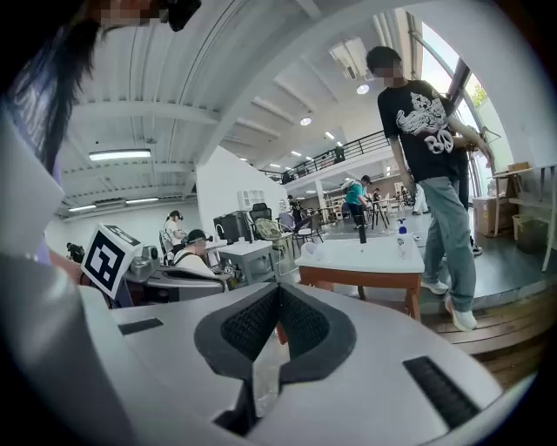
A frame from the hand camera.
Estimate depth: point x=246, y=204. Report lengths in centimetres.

Roughly 453.2 cm.

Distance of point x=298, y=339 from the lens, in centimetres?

7.0 cm or so.

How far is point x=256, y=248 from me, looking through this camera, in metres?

Roughly 1.364 m from the viewpoint.

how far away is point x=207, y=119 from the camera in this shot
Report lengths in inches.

Somewhere near 63.6 in.

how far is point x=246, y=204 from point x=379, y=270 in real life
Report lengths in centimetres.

~444.6 cm

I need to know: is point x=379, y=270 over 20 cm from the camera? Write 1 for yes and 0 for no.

1

